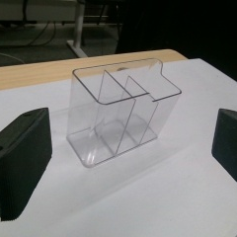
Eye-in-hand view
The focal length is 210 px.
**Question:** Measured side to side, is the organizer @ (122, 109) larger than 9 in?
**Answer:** No

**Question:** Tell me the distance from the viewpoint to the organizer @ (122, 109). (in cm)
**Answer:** Approximately 21.0 cm

